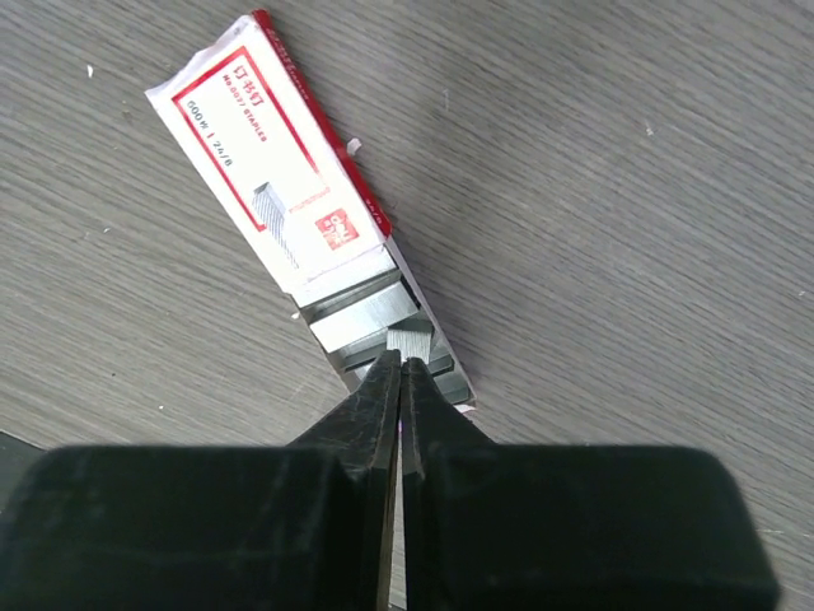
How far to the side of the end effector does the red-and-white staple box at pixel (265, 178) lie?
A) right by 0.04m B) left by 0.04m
B
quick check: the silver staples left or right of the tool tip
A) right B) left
B
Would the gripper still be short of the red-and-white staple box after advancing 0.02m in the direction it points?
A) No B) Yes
B
